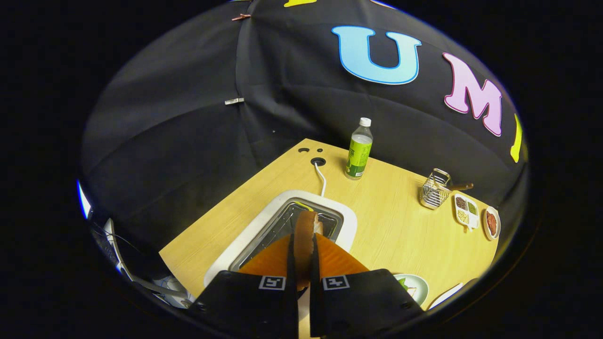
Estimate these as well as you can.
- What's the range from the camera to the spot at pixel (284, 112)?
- 0.684 meters.
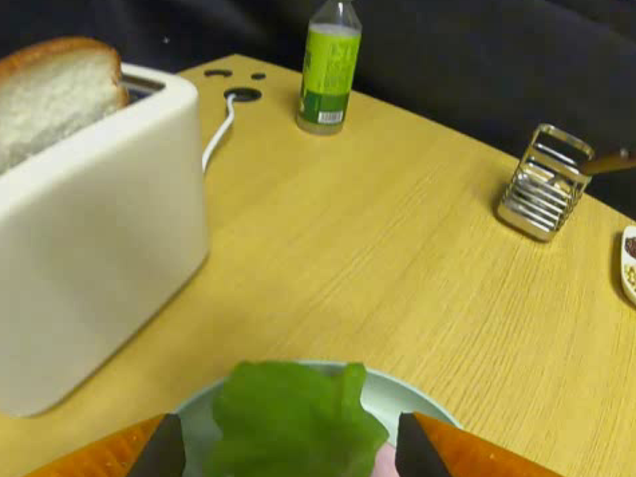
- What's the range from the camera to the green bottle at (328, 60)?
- 0.463 meters.
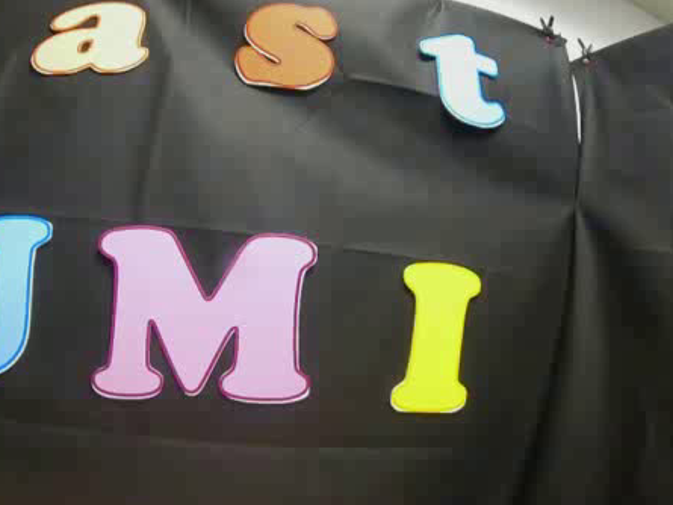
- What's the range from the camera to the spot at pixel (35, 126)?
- 0.757 meters.
